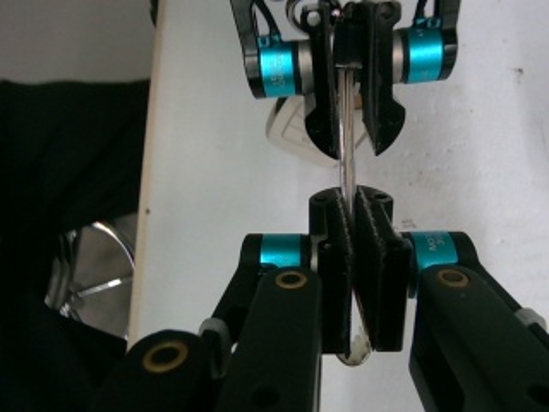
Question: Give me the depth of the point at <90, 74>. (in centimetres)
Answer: 106.8 cm

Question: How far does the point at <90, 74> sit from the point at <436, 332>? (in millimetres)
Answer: 1202 mm

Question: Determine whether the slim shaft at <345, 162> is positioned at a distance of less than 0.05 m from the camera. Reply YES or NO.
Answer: NO

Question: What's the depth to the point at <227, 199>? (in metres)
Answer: 0.238 m

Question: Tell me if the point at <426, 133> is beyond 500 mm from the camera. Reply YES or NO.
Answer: NO

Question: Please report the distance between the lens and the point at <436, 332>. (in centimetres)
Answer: 5.9 cm

